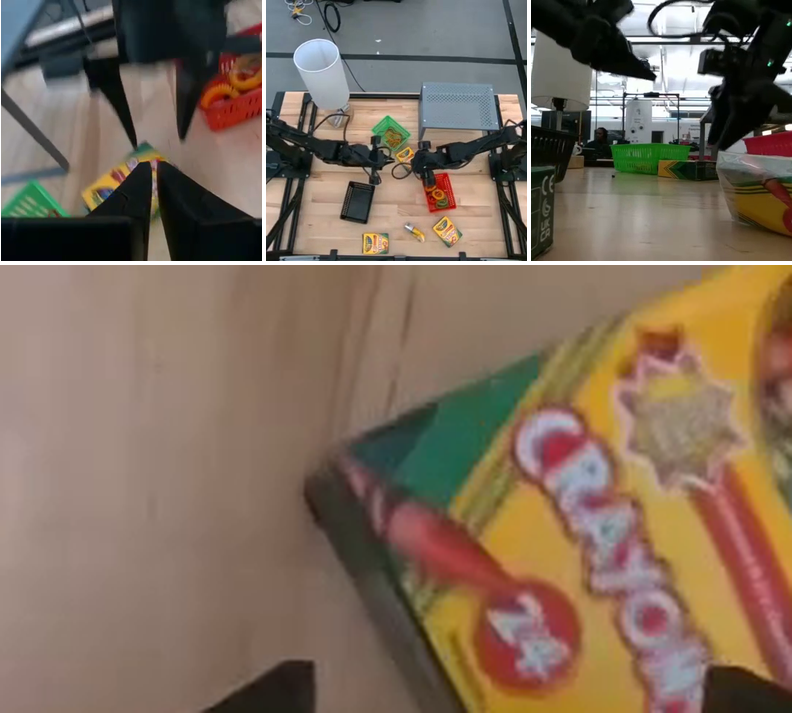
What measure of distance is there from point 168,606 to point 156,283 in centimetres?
5.2

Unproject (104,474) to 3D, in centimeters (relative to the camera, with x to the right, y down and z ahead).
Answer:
(-4.6, -0.2, 15.2)

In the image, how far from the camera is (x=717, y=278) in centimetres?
15.0

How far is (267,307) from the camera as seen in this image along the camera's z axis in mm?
162

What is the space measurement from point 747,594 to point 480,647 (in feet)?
0.143

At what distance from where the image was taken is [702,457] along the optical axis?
144mm

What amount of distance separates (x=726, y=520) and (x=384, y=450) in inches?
2.12

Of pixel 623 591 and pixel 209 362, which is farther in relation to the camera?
pixel 209 362

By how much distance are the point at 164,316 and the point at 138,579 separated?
0.141 feet

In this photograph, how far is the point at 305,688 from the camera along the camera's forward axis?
9.9 centimetres

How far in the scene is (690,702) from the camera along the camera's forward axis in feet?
0.449

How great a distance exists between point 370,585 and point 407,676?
0.059 ft

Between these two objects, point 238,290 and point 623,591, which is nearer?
point 623,591

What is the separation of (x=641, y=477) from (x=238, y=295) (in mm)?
72

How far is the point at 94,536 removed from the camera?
0.493 ft

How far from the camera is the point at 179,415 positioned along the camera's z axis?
0.156 meters

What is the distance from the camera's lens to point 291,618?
0.154 meters

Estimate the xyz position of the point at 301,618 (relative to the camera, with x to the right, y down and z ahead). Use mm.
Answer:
(-15, 21, 155)

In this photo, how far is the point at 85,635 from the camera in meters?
0.148

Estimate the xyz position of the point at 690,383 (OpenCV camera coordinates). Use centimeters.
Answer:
(4.6, -1.6, 14.6)
